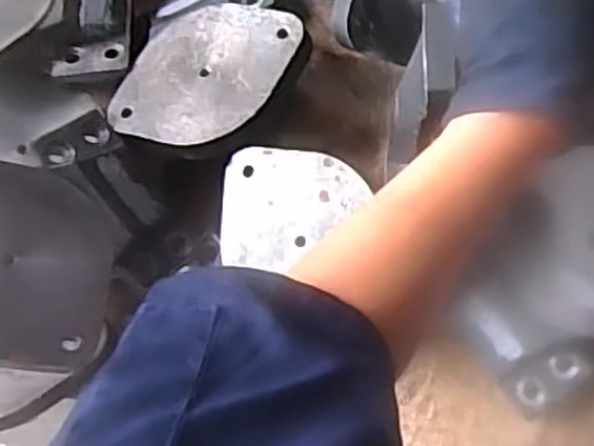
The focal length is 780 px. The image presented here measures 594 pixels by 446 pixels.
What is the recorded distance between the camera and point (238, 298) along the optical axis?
316 millimetres

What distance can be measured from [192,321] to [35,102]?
1.312ft

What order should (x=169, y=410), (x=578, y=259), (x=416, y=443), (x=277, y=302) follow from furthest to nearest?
(x=416, y=443) → (x=578, y=259) → (x=277, y=302) → (x=169, y=410)

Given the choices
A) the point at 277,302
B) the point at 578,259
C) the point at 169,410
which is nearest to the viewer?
the point at 169,410

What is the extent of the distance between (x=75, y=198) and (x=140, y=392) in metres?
0.34

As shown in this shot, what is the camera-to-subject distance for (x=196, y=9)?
2.166 feet

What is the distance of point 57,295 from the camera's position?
0.56 metres

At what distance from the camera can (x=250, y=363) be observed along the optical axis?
0.28m

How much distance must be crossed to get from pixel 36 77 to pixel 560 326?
454 millimetres

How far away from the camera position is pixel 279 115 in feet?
2.22

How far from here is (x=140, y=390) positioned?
261 mm

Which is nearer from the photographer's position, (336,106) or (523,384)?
(523,384)

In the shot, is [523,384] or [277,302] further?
[523,384]

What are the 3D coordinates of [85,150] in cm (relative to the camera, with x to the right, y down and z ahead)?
(-16.3, -5.7, 61.8)

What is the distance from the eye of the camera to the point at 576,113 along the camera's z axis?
601 mm

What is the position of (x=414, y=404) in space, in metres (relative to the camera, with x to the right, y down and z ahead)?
(0.095, 0.145, 0.623)

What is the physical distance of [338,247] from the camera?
36.0 centimetres

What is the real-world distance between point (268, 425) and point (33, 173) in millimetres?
374

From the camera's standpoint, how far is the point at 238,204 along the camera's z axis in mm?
603

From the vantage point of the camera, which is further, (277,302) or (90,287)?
(90,287)

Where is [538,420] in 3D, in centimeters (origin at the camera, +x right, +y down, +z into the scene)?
(18.6, 15.1, 59.1)

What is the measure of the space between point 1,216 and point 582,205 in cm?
40.6

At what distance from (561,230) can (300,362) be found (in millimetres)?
332
